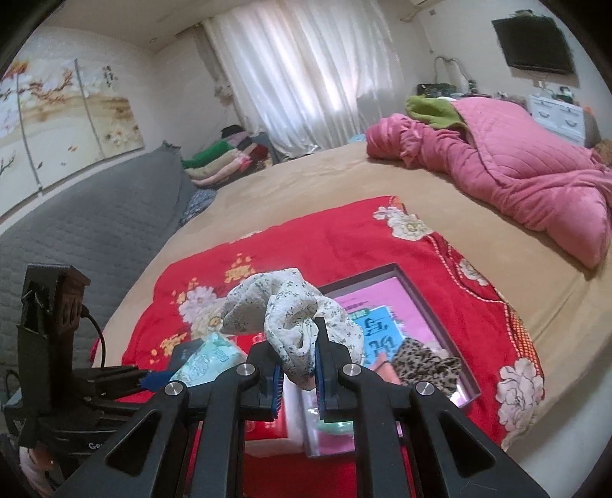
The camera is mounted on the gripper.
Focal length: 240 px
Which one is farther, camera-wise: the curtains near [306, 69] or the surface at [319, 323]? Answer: The curtains near [306, 69]
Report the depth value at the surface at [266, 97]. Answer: About 7.3 ft
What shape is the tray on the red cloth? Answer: The tray is rectangular.
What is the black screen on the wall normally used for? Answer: Watching TV
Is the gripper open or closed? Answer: The gripper is nearly closed, pinching a piece of patterned fabric.
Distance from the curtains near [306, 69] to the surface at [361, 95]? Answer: About 2.5 ft
